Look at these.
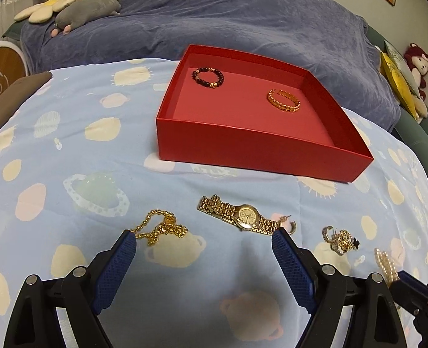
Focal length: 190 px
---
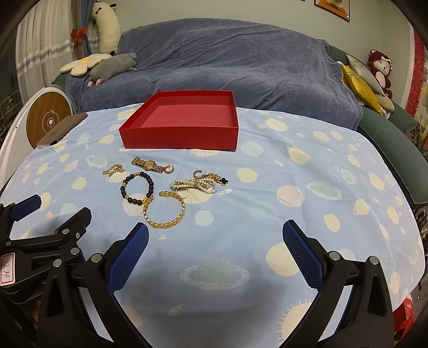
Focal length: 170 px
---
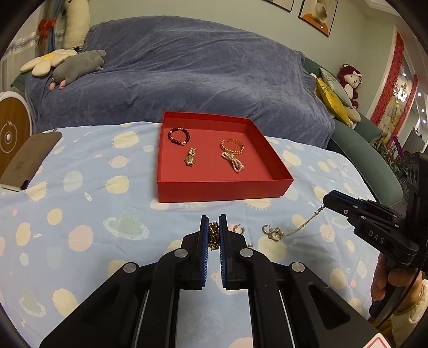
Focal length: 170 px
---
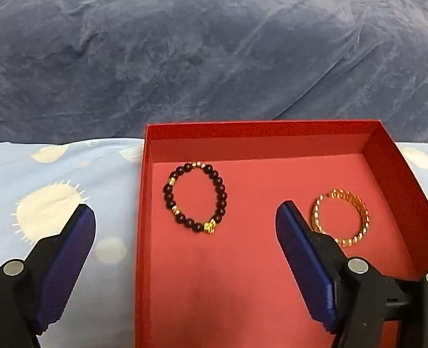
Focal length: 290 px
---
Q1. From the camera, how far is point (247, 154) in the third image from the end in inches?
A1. 12

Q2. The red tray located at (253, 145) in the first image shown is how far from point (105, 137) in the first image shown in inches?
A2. 6

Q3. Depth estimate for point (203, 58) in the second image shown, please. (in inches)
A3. 40

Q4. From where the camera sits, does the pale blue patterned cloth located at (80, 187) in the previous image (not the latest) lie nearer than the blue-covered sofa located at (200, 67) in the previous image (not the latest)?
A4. Yes.

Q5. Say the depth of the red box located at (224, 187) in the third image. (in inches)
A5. 10

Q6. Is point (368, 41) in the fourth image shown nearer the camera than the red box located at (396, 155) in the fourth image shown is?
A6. No.

